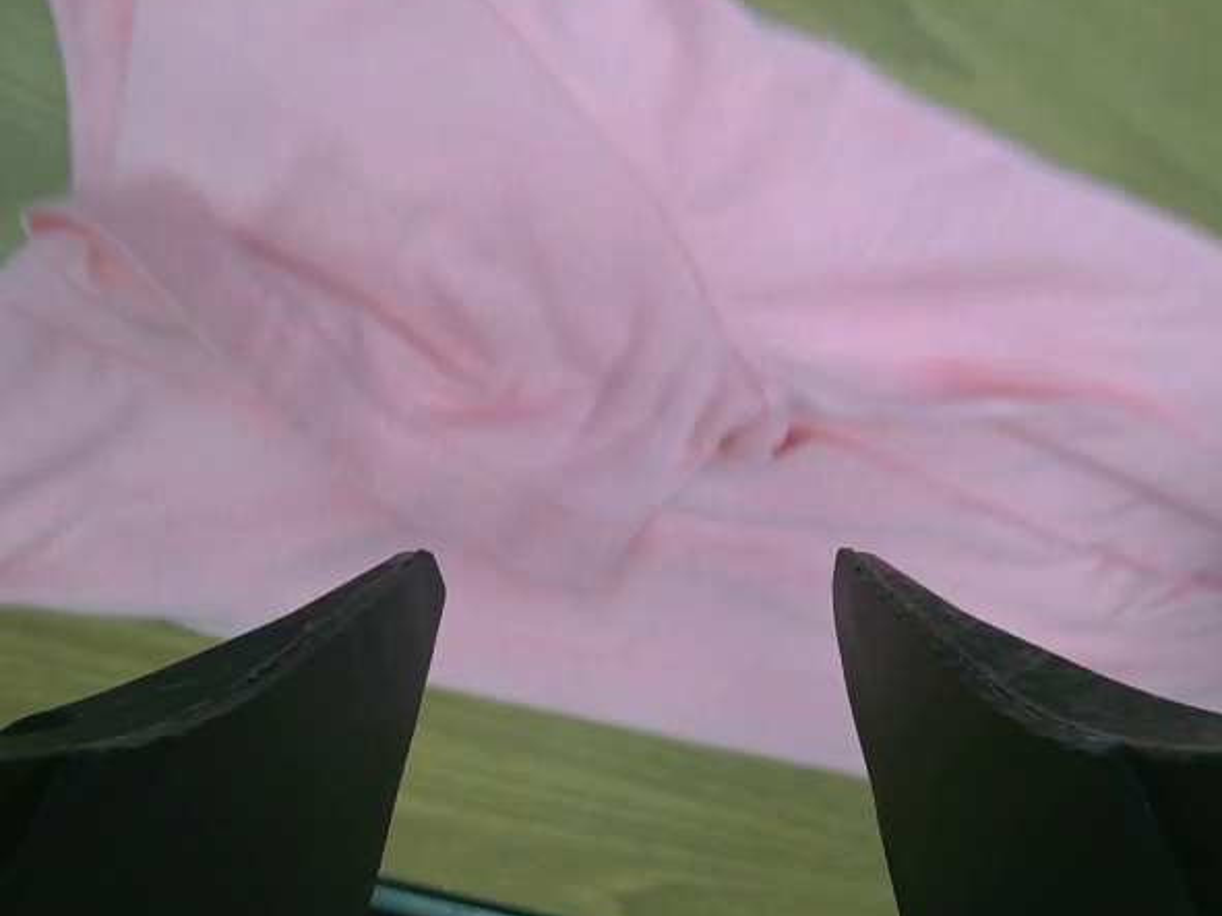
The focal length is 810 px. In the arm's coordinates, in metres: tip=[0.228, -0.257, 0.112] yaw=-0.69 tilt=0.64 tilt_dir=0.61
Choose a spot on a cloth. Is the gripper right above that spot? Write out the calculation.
Cloth: pixel (590, 290)
Spot straight below the gripper: (582, 447)
Gap right in the picture ≈ 0.004 m
Gap up in the picture ≈ 0.046 m
Picture right, in the arm's axes = (cos(yaw), sin(yaw)) = (cos(-0.69), sin(-0.69)) = (0.771, -0.637)
Picture up, in the arm's axes = (-sin(yaw), cos(yaw)) = (0.637, 0.771)
Move = gap right × picture right + gap up × picture up = 0.004 × (0.771, -0.637) + 0.046 × (0.637, 0.771) = (0.032, 0.033) m
New position = tip + move = (0.228, -0.257) + (0.032, 0.033) = (0.260, -0.224) m
Length of the move = √(0.032² + 0.033²) = 0.046 m
Lined up (within 0.02 m)? 0.046 ≥ 0.02, so no
